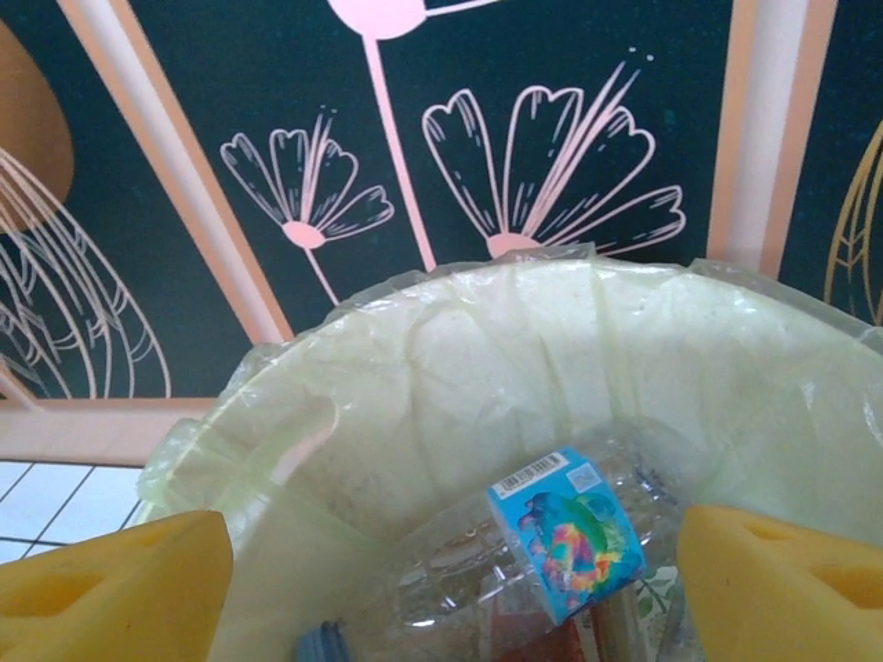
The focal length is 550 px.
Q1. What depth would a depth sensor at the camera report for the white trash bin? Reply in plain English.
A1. I'd estimate 0.26 metres.

